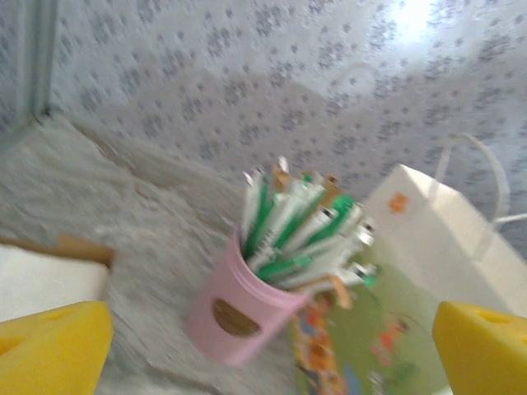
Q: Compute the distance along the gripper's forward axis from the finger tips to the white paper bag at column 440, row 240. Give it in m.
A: 0.178 m
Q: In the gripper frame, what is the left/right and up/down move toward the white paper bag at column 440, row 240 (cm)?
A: 15.2 cm to the right, 8.8 cm down
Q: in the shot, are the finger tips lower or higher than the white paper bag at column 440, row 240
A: lower
